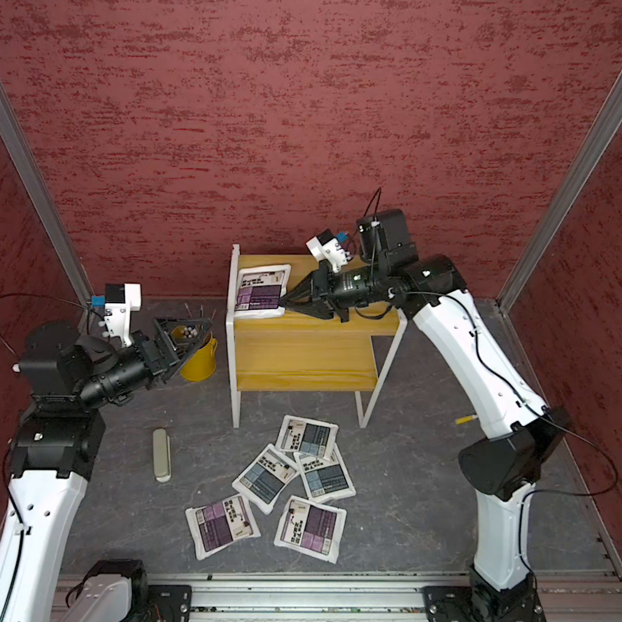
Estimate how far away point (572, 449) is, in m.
1.006
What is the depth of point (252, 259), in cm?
84.8
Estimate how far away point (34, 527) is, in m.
0.426
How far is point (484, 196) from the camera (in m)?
1.020
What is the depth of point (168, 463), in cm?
90.6
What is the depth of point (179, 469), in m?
0.921
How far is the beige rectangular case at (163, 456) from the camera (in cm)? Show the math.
Edge pixels: (163, 428), (163, 483)
True size ≈ 11.2 cm
Apparent size = 483 − 428 = 55 px
Focal length ≈ 440 px
Depth = focal length × true size / apparent size = 440 × 11.2 / 55 = 89.6 cm
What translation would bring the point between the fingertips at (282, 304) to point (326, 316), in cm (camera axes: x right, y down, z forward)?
6.9, 2.3, -3.6
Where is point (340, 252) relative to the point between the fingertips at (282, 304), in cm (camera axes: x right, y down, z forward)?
9.5, -8.2, -1.9
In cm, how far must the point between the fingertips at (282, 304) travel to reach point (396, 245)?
21.5
